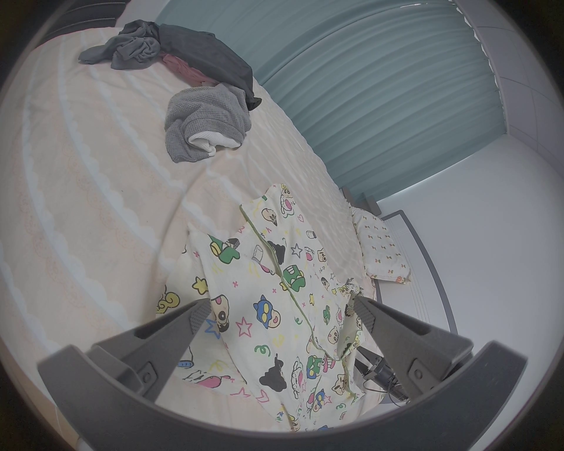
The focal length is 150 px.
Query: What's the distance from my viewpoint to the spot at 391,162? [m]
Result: Estimated at 1.288 m.
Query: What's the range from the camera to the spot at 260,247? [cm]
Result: Somewhere near 25.0 cm.
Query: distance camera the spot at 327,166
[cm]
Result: Around 148.8 cm.
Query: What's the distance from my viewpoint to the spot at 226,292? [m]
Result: 0.167 m from the camera.
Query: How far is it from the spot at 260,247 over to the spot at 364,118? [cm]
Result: 151.9 cm
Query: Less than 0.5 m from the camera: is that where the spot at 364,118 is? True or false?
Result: False.
